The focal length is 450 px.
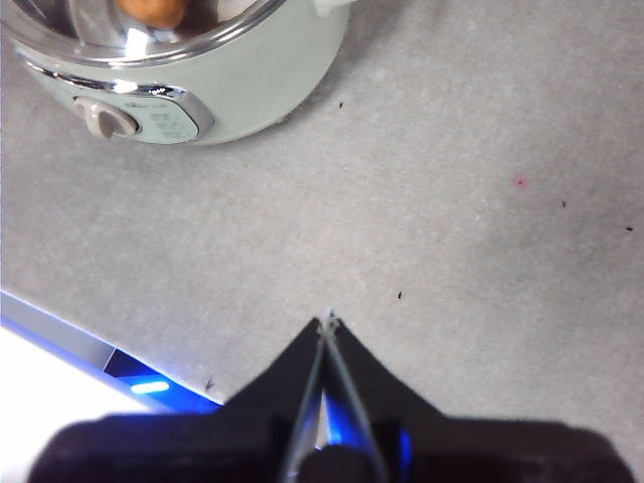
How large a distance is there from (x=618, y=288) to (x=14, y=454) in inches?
19.17

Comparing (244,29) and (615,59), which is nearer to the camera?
(244,29)

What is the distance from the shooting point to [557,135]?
0.377 m

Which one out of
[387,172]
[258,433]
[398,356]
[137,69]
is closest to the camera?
[258,433]

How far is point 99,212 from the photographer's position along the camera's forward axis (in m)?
0.382

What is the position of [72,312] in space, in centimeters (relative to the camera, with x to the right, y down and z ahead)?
(-20.8, 5.9, 36.9)

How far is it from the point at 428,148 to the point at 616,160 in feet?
0.498

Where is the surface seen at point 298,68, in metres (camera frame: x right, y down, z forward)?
(-0.022, -0.121, 0.320)

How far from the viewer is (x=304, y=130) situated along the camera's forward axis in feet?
1.270

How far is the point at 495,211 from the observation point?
0.369 metres

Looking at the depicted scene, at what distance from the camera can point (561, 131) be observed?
377mm

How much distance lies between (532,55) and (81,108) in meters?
0.352

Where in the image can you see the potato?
(152, 11)

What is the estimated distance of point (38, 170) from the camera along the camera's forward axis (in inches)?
15.36

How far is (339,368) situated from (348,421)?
11 millimetres

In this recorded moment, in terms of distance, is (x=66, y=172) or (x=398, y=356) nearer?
(x=398, y=356)

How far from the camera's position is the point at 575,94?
382mm

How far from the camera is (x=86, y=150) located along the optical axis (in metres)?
0.392

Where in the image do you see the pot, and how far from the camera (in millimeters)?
(243,91), 298 millimeters
